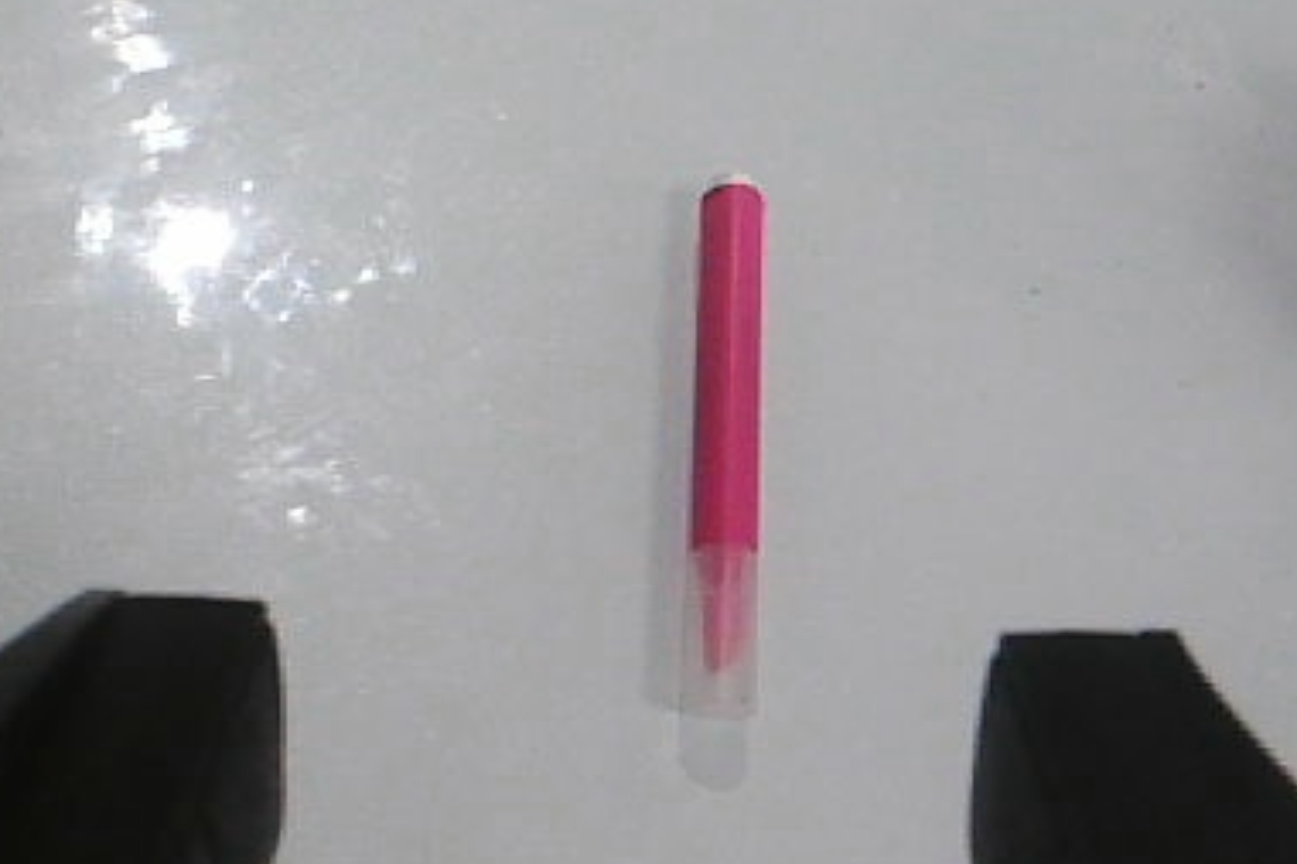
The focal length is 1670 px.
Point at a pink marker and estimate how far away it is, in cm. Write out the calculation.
Location: (732, 216)
Edge pixels: (720, 712), (733, 180)
Span in the image = √((733 − 720)² + (712 − 180)²) = 532 px
Physical span ≈ 12.6 cm
Distance = focal length × physical span ÷ span in the image = 1670 × 12.6 ÷ 532 = 39.6 cm
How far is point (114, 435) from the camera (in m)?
0.356
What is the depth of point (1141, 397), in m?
0.420
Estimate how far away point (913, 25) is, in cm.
45.7
